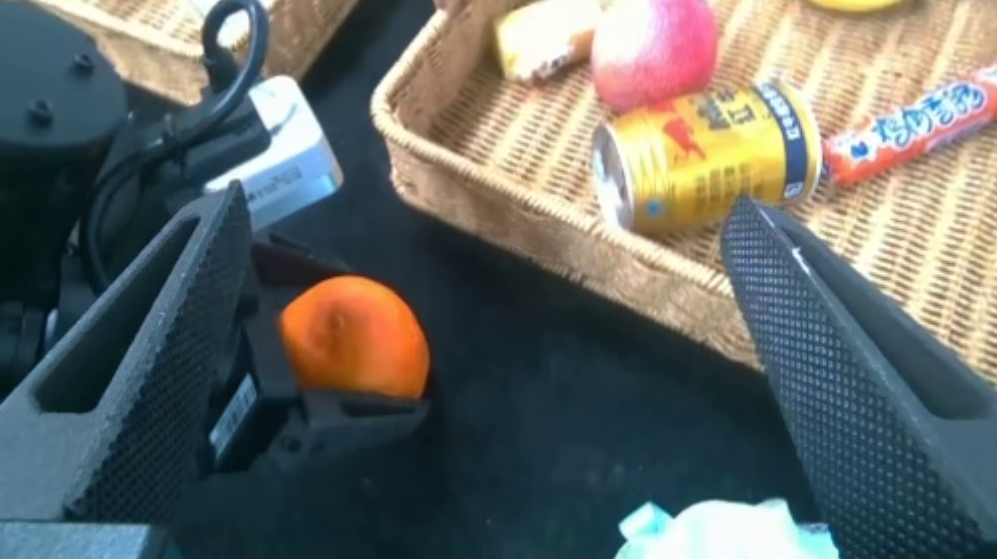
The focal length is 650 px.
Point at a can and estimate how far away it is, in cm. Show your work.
Pixel: (703, 149)
Edge pixels: (594, 182), (817, 132)
Size in the image = √((817 − 594)² + (182 − 132)²) = 229 px
Physical size ≈ 10.8 cm
Depth = focal length × physical size ÷ size in the image = 650 × 10.8 ÷ 229 = 30.7 cm
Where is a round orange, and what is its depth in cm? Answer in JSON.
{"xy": [354, 343], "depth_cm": 27.6}
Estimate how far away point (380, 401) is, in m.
0.269
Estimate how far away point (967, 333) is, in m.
0.315
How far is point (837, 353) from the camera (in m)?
0.090
